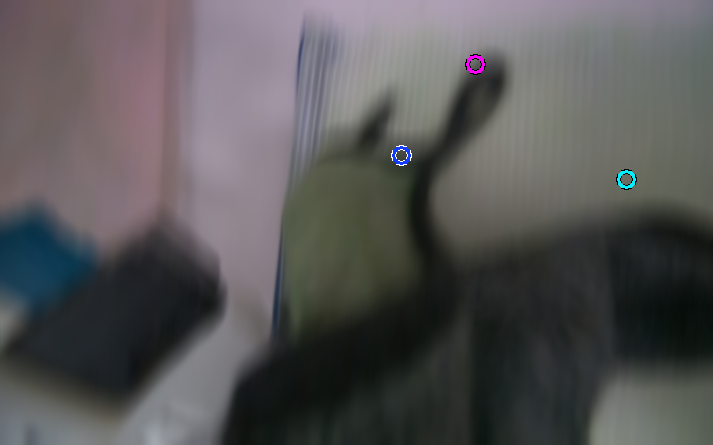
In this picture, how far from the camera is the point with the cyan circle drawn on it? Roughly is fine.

0.10 m, roughly.

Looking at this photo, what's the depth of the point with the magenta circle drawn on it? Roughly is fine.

Estimated at 0.11 m.

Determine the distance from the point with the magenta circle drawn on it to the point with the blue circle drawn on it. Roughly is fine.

My estimate is 0.05 m.

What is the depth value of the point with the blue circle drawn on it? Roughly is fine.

Looks like 0.10 m.

